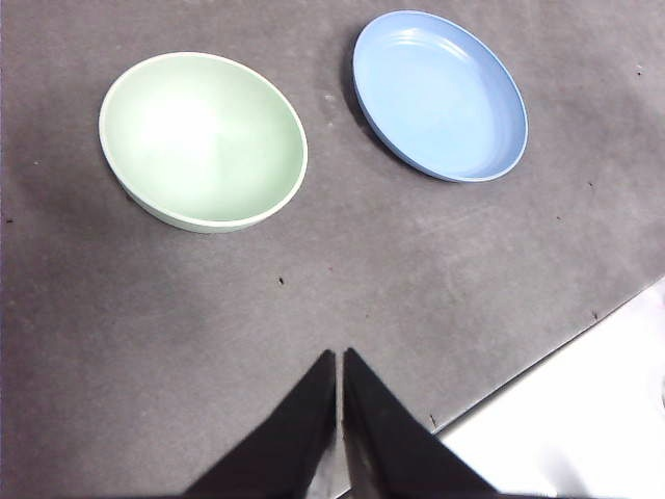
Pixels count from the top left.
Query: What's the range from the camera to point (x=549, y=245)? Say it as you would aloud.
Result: Forty-nine centimetres
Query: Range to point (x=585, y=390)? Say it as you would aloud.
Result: Forty-four centimetres
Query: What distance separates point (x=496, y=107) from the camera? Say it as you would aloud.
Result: Fifty-two centimetres
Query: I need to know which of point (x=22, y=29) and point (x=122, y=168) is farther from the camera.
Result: Point (x=22, y=29)
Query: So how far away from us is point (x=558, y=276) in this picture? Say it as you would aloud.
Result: Forty-eight centimetres
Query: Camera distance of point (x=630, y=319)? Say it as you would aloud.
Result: Forty-nine centimetres
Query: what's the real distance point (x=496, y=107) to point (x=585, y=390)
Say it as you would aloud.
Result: Thirty centimetres
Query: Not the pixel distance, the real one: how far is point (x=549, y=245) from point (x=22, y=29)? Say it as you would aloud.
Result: Fifty centimetres
